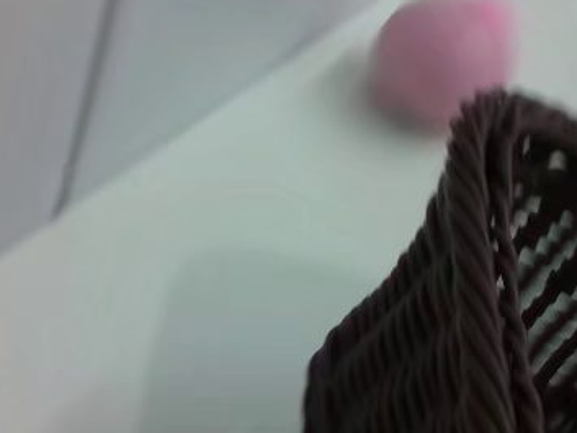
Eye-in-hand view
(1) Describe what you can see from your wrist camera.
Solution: A dark brown, woven, basket-like object fills the lower right, close to the camera. Behind it, a blurry pink rounded object rests on a pale surface. A greyish background with a dark line is visible at the upper left.
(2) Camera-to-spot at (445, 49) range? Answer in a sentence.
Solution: The camera sees the spot at (445, 49) at a depth of 45.1 centimeters.
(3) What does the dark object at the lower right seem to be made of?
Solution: It seems to be made of woven, rope-like strands, as in a wicker-style basket.
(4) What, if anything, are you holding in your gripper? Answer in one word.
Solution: Nothing
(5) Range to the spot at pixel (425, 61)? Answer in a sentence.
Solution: The camera is separated from the spot at pixel (425, 61) by 45.5 centimeters.
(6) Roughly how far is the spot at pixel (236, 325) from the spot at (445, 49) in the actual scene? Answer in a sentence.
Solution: The distance of the spot at pixel (236, 325) from the spot at (445, 49) is about 16.6 centimeters.
